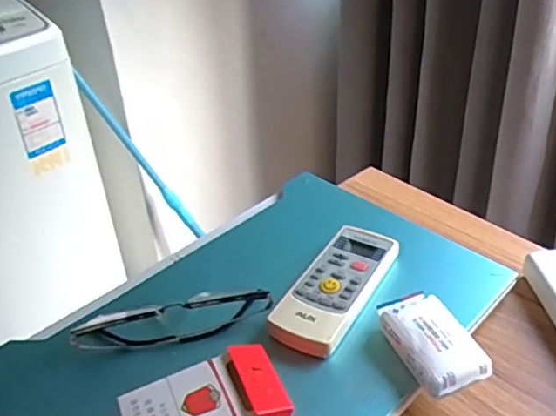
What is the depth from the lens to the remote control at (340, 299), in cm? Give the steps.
Opposite edges: (370, 231), (290, 348)
Actual size across the view ≈ 11.4 cm
Size in the image = √((370 - 290)² + (348 - 231)²) = 142 px
Focal length ≈ 590 px
Depth = focal length · actual size / size in the image = 590 · 11.4 / 142 = 47.4 cm
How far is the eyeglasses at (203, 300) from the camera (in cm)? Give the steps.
Opposite edges: (70, 344), (273, 299)
Actual size across the view ≈ 15.7 cm
Size in the image = √((273 - 70)² + (344 - 299)²) = 208 px
Depth = focal length · actual size / size in the image = 590 · 15.7 / 208 = 44.5 cm
